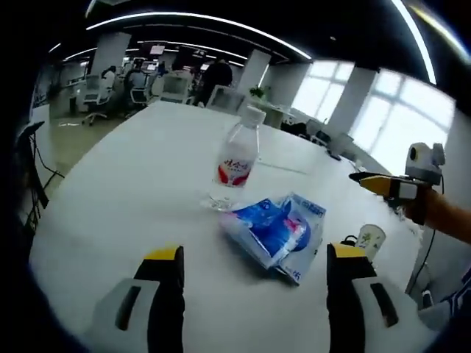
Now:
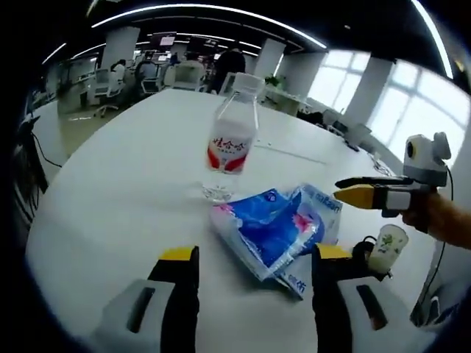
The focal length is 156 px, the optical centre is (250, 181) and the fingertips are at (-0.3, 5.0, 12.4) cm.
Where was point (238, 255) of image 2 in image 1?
[248, 250]
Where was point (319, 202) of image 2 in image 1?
[305, 208]
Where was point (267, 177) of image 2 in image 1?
[259, 188]
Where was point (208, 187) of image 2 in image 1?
[215, 199]
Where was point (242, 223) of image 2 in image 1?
[252, 224]
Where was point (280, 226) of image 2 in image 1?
[275, 228]
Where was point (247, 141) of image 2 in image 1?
[251, 161]
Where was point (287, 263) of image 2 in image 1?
[284, 256]
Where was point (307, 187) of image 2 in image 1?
[294, 196]
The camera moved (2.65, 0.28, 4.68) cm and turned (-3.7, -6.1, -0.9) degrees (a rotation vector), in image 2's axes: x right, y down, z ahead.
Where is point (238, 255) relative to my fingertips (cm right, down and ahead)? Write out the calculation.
Same point in image 1: (248, 250)
Lens distortion: small
Corrected for the turn = (248, 250) rotated by (3.7, 6.1, 0.9) degrees = (264, 239)
Disparity in x = 264 − 238 = 26 px
Pixels from centre = 264 − 250 = 14 px
Depth = (focal length × move right − pixels from centre × move ahead) ÷ disparity = (156 × 2.65 − 14 × 4.68) ÷ 26 = (413.4 − 65.52) ÷ 26 = 347.88 ÷ 26 = 13.4 cm
Right of the camera ≈ -1.1 cm
Down from the camera ≈ 7.0 cm
Offset = (right, down, depth) − fingertips = (-1.1, 7.0, 13.4) − (-0.3, 5.0, 12.4) = (-0.8, 2.0, 1.0) cm
Would the fingertips close on that exact spot? no
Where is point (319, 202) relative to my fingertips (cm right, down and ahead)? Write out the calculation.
Same point in image 1: (305, 208)
Lens distortion: small
Corrected for the turn = (305, 208) rotated by (3.7, 6.1, 0.9) degrees = (323, 200)
Disparity in x = 323 − 319 = 4 px, too small to triangulate
Estimated depth ≈ 28.1 cm
Right of the camera ≈ 13.3 cm
Down from the camera ≈ 4.2 cm
Offset = (right, down, depth) − fingertips = (13.3, 4.2, 28.1) − (-0.3, 5.0, 12.4) = (13.6, -0.8, 15.7) cm
Would the fingertips close on that exact spot? no
